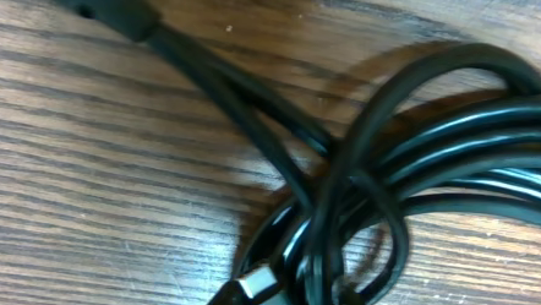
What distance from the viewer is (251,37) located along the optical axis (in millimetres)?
82

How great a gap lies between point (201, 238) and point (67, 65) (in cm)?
5.1

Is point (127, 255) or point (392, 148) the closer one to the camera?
point (392, 148)

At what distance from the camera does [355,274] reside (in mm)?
107

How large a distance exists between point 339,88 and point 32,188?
0.078 metres

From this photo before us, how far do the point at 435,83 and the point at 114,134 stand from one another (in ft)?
0.236

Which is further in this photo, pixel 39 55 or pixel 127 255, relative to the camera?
pixel 127 255

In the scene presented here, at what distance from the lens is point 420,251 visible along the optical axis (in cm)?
10.3

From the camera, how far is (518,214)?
0.089 meters

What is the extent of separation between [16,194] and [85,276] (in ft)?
0.094

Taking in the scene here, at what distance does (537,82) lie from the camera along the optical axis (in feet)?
0.264

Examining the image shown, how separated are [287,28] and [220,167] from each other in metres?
0.035

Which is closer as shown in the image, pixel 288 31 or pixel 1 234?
pixel 288 31

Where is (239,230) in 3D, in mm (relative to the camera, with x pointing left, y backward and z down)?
(8, -103, 20)

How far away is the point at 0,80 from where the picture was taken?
88 millimetres

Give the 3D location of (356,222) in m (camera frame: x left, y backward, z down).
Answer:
(-0.020, -0.092, 0.016)

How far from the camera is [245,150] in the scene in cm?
9.3

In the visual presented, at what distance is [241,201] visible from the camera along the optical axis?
3.89 inches

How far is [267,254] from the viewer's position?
0.101 metres

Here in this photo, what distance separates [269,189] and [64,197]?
0.051 metres

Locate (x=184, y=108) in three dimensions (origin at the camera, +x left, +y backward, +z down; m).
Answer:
(0.019, -0.089, -0.010)
